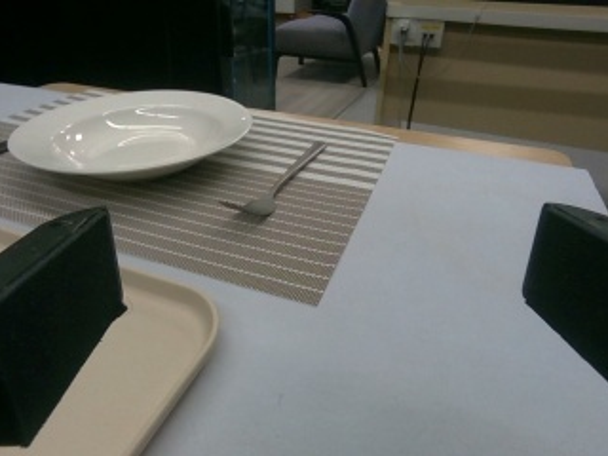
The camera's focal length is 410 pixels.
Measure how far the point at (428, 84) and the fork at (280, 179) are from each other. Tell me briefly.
~129.0 centimetres
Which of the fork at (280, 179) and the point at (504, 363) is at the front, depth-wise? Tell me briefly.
That's the point at (504, 363).
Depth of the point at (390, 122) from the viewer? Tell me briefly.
That's 158.7 centimetres.
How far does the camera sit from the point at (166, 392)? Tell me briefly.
Looks like 18.5 centimetres.
